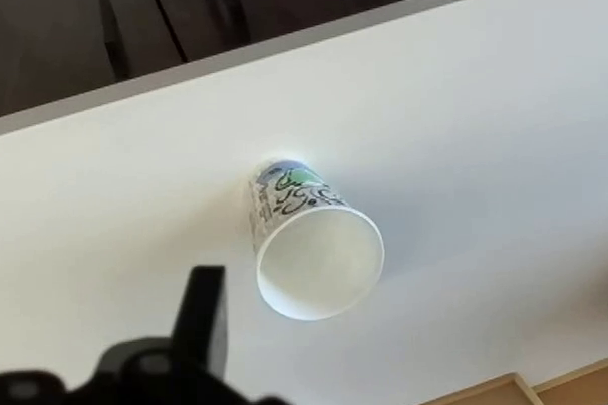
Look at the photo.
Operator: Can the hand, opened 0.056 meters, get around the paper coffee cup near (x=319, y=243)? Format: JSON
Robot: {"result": false}
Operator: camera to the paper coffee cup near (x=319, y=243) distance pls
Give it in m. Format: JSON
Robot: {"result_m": 0.495}
